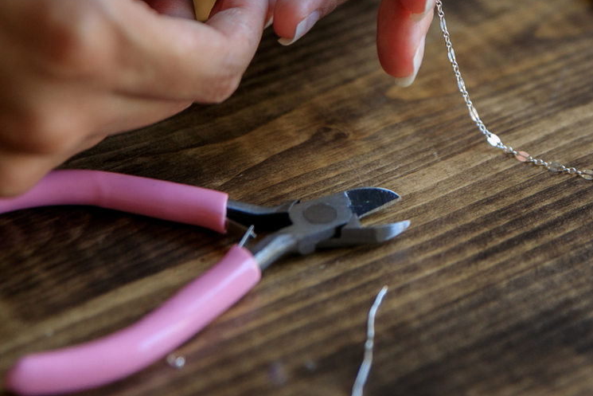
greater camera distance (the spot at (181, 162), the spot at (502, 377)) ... spot at (181, 162)
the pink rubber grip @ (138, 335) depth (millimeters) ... 331
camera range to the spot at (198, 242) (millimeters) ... 367
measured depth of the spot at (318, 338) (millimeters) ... 345
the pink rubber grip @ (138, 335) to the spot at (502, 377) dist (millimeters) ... 89
